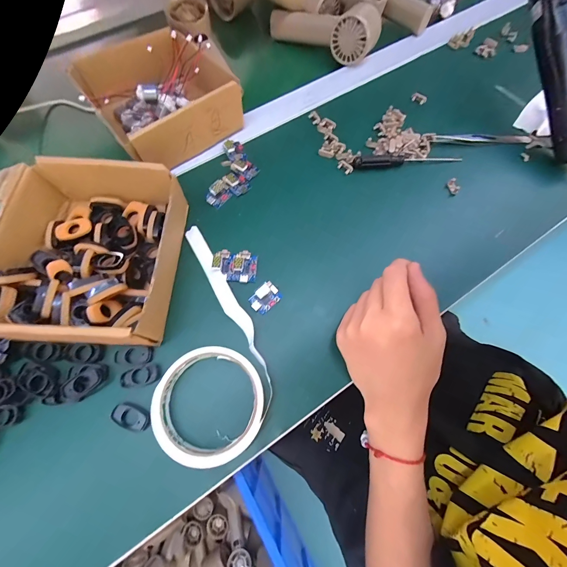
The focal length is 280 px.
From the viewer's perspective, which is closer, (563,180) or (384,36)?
(563,180)

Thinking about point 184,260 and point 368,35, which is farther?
point 368,35

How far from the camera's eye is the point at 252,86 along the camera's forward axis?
518 mm

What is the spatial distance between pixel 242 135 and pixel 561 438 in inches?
16.87

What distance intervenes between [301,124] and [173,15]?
0.230 metres

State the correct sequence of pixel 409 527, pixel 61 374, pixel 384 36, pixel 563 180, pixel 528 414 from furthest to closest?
pixel 384 36 → pixel 563 180 → pixel 528 414 → pixel 61 374 → pixel 409 527

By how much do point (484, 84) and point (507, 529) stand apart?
0.509m

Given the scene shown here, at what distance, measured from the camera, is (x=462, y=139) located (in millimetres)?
343

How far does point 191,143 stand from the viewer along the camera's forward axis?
32.4 centimetres

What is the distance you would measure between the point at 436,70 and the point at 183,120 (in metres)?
0.366

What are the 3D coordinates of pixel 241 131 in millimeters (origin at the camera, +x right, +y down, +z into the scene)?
(-53, -193, 349)

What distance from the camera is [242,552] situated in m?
0.663

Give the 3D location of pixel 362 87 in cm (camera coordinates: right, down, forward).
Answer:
(11.1, -27.4, 38.5)

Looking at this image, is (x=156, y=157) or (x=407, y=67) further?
(x=407, y=67)

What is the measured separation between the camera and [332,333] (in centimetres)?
27.9

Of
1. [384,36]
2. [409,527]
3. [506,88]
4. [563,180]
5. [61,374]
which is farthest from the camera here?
[384,36]

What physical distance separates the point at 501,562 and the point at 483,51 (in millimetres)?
586

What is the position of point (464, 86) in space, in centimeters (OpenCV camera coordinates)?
(25.7, -28.0, 39.0)

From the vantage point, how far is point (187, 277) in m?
0.293

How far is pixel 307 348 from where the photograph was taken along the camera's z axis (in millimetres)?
277

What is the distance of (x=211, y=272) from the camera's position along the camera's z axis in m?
0.282

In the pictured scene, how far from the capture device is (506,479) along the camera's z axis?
23.0 cm

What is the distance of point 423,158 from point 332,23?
0.756 ft
